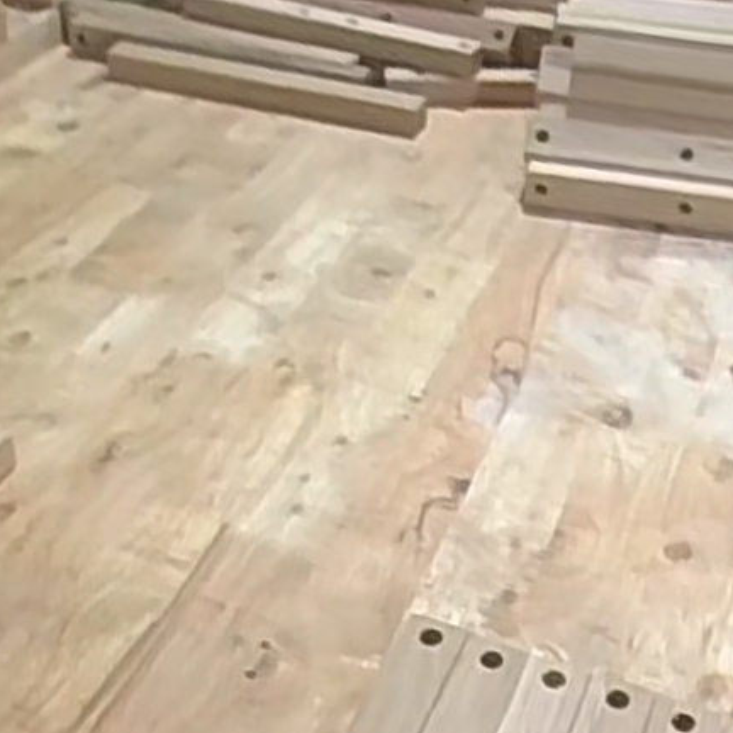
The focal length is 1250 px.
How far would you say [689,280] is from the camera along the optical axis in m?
0.944

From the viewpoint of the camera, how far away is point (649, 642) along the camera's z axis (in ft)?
2.139

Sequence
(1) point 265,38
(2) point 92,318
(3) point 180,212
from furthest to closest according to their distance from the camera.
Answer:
(1) point 265,38 > (3) point 180,212 > (2) point 92,318

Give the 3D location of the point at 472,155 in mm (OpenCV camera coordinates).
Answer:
(91, -181, 1095)

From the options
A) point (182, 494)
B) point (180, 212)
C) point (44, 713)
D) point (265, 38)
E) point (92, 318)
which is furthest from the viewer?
point (265, 38)

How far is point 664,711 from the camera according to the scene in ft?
1.912

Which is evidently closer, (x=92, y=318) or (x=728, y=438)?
(x=728, y=438)

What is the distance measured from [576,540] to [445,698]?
0.531 feet

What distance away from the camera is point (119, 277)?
3.047 feet

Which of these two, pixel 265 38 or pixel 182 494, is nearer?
pixel 182 494

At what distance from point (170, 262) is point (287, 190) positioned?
0.439 ft

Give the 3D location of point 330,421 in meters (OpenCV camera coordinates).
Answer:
(-0.023, 0.035, 0.794)

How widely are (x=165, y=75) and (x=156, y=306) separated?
1.184ft

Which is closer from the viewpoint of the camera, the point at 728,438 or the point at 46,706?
the point at 46,706

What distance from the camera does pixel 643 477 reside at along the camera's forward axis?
0.763 m

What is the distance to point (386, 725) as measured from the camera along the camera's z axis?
1.895 ft

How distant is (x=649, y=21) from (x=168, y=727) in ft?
2.503

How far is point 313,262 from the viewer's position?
37.34 inches

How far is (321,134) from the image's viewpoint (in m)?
1.127

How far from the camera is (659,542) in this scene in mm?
717

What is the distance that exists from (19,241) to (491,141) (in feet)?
1.364

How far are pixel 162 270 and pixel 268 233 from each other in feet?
0.305

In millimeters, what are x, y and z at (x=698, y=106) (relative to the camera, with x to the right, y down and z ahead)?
(269, -211, 1031)
